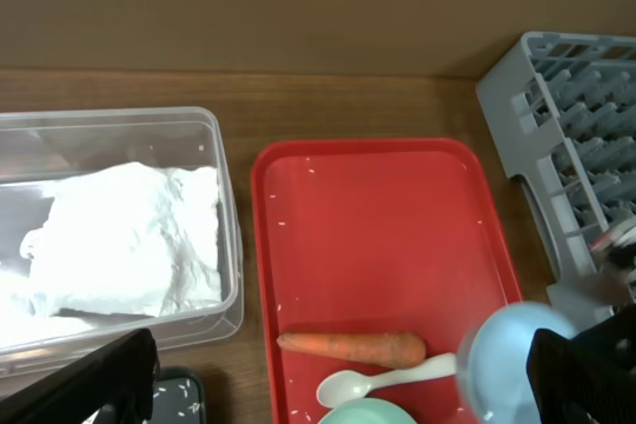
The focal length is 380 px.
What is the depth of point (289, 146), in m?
0.45
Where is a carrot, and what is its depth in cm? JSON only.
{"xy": [388, 349], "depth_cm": 37.1}
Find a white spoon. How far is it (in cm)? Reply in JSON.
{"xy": [346, 386], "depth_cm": 37.1}
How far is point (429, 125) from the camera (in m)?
0.53
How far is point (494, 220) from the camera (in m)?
0.48
